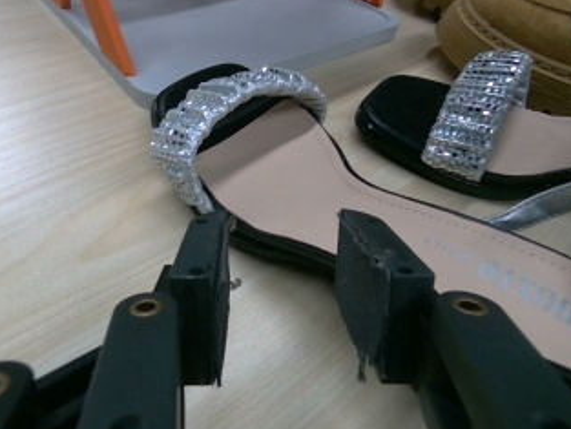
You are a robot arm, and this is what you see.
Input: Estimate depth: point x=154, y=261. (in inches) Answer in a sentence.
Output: In camera coordinates, point x=154, y=261 has a depth of 6.4 inches.
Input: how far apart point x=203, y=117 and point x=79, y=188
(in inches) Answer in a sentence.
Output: The 3D distance between point x=203, y=117 and point x=79, y=188 comes to 2.8 inches.
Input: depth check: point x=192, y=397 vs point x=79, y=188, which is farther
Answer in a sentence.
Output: Comparing point x=79, y=188 and point x=192, y=397, the more distant object is point x=79, y=188.
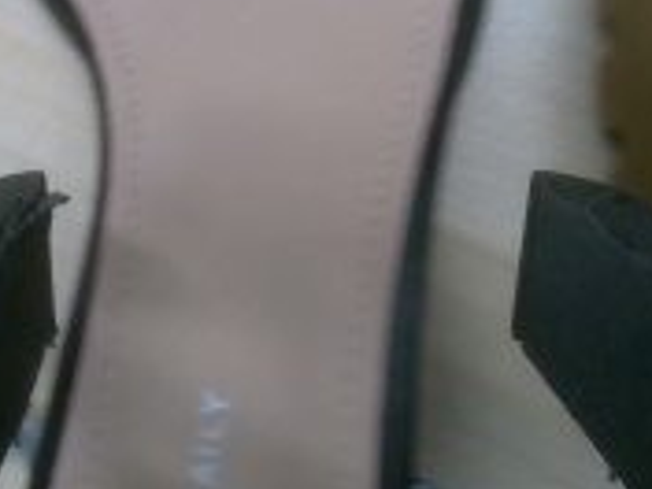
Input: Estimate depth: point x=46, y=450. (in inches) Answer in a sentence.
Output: In camera coordinates, point x=46, y=450 has a depth of 5.6 inches.
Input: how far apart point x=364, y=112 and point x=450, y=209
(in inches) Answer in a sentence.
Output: The 3D distance between point x=364, y=112 and point x=450, y=209 comes to 0.9 inches.
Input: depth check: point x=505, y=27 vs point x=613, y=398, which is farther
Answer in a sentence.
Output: Comparing point x=613, y=398 and point x=505, y=27, the more distant object is point x=505, y=27.
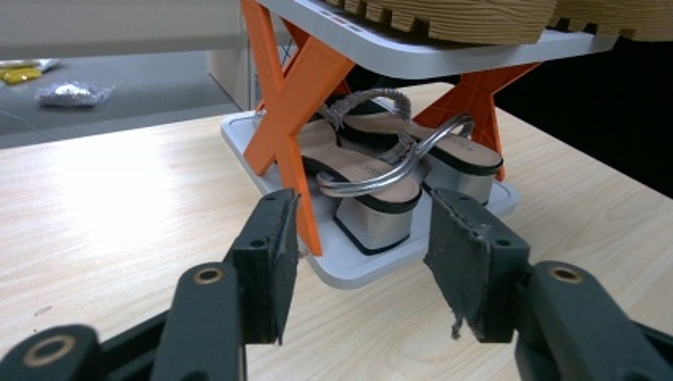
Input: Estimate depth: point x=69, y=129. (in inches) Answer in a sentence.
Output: In camera coordinates, point x=69, y=129 has a depth of 56.1 inches.
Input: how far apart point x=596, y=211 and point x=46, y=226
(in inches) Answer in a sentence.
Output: The 3D distance between point x=596, y=211 and point x=46, y=226 comes to 20.5 inches.
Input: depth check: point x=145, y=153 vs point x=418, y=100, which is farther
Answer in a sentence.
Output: Comparing point x=418, y=100 and point x=145, y=153, the more distant object is point x=418, y=100.
